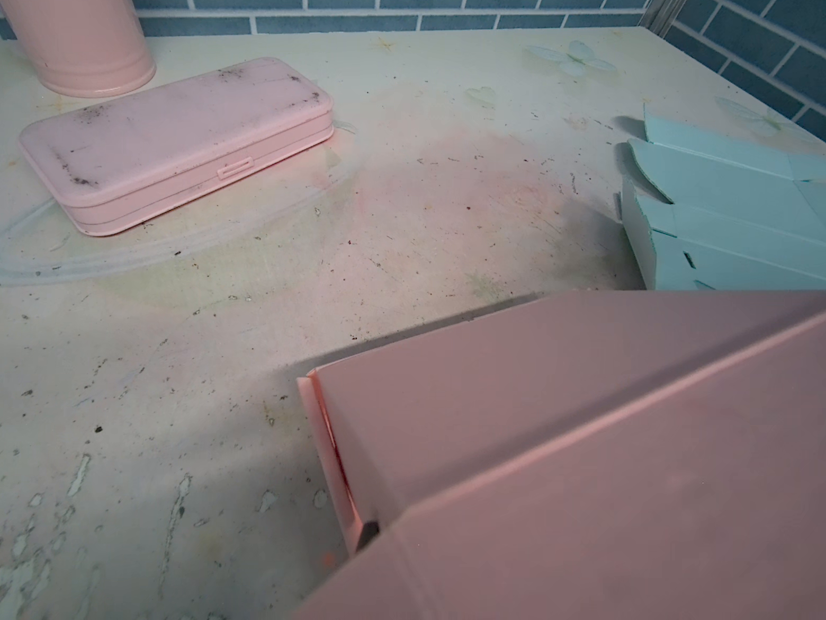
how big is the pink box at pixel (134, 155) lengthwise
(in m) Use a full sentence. Along its longest axis, the pink box at pixel (134, 155) measures 0.196 metres.
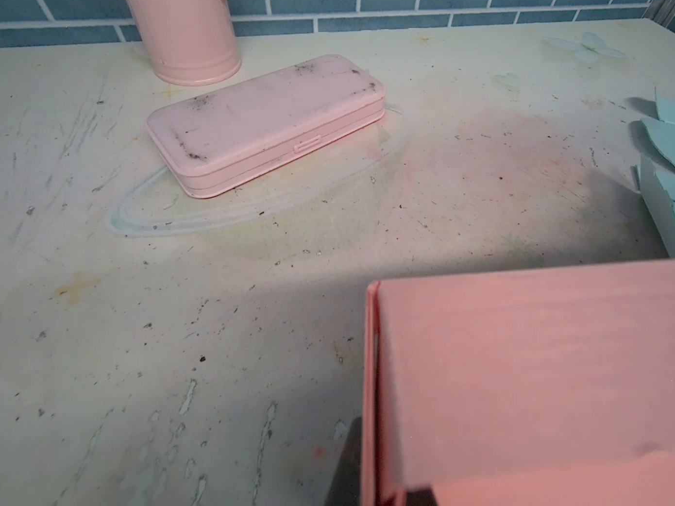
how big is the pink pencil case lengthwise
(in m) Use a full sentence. Along its longest axis, the pink pencil case measures 0.199 metres.
